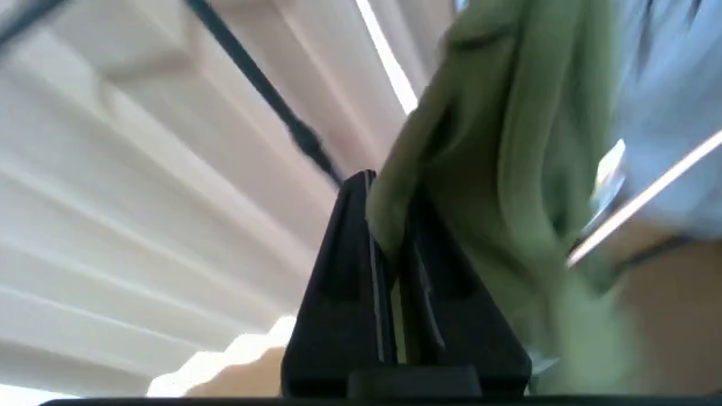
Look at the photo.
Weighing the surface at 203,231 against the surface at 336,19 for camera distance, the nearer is the surface at 336,19.
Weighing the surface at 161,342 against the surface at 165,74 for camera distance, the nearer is the surface at 165,74.
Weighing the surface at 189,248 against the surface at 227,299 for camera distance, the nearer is the surface at 189,248.
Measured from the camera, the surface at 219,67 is 0.658 m away.
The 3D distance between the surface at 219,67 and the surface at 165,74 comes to 0.090 m.
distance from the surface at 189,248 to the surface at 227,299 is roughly 0.290 m
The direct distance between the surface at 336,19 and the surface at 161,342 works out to 1.186 m.
